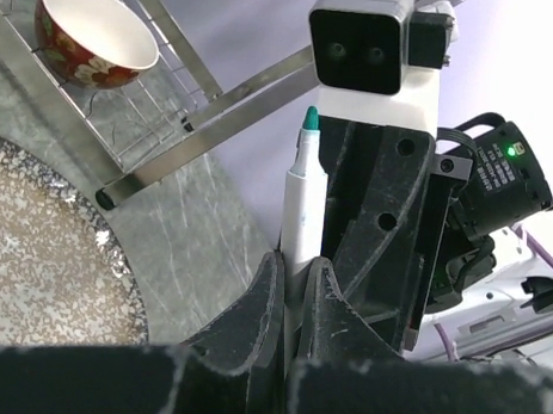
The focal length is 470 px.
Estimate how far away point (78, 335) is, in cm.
36.1
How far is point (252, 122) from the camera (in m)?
0.431
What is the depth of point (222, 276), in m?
0.608
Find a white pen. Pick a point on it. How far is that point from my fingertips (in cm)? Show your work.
Where the fingertips would meet: at (303, 266), depth ≈ 14.9 cm
White pen: at (306, 177), depth ≈ 13.9 cm
Forward = object depth - fingertip depth = 13.9 - 14.9 = -1.0 cm
Right of the fingertips ≈ 0.1 cm
Down from the fingertips ≈ -2.8 cm
Straight-line distance = sqrt(forward^2 + right^2 + down^2) = sqrt((-1.0)^2 + 0.1^2 + (-2.8)^2) = 3.0 cm
